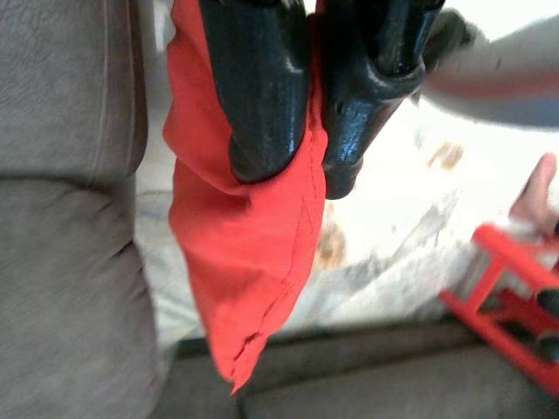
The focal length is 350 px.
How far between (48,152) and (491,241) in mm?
1162

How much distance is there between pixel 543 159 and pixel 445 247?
1.293 feet

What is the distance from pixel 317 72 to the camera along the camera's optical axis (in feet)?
0.202

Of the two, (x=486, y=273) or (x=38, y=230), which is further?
(x=486, y=273)

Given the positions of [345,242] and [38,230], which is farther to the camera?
[345,242]

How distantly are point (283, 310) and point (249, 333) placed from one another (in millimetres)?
21

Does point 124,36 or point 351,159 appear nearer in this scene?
point 351,159

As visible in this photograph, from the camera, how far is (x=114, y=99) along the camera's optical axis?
0.954 ft

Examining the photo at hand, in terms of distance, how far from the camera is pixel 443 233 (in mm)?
1108

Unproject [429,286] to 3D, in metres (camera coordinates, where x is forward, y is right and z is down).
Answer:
(1.234, 0.530, 0.282)

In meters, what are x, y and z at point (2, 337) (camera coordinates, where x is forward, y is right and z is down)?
(0.212, -0.173, 0.080)

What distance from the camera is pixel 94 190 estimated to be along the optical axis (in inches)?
11.47

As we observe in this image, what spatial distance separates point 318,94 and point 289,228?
33mm

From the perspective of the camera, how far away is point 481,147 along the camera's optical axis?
3.174ft

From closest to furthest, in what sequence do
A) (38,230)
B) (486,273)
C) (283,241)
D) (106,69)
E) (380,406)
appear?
(283,241) → (38,230) → (106,69) → (380,406) → (486,273)

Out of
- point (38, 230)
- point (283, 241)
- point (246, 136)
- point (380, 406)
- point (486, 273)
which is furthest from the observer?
point (486, 273)

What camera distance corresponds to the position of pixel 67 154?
0.900ft

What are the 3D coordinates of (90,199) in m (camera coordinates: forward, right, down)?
(0.269, -0.151, -0.007)

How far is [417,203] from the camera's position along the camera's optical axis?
1.008m

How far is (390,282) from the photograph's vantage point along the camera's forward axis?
1.158 metres

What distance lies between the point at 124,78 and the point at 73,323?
0.201m

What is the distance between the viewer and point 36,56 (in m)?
0.232
